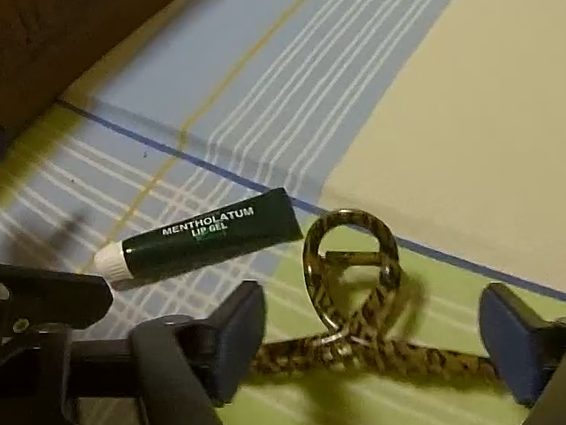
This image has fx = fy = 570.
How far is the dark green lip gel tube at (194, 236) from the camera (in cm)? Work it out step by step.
Real span: about 2.1 cm
Edges: (189, 217), (204, 268)
Span in pixels = sqrt((204 - 189)^2 + (268 - 217)^2) = 53 px
Depth = focal length * real span / span in pixels = 570 * 2.1 / 53 = 22.6 cm
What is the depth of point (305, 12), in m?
0.30
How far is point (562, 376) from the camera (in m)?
0.08
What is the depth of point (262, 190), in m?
0.24
